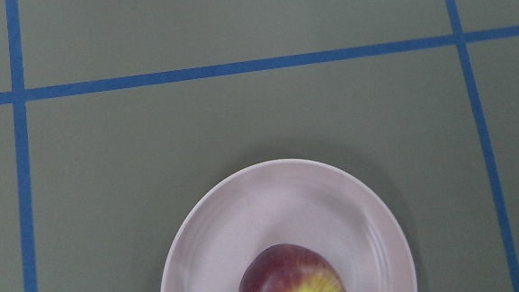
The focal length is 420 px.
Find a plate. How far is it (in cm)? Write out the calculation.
Pixel: (308, 204)
Endpoints: (179, 229), (400, 229)
Size in pixels = 400 - 179 = 221 px
Physical size ≈ 17.9 cm
Depth = focal length · physical size / size in pixels = 420 · 17.9 / 221 = 34.0 cm
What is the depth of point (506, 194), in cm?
38.0
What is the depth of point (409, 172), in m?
0.375
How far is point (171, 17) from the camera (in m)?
0.377
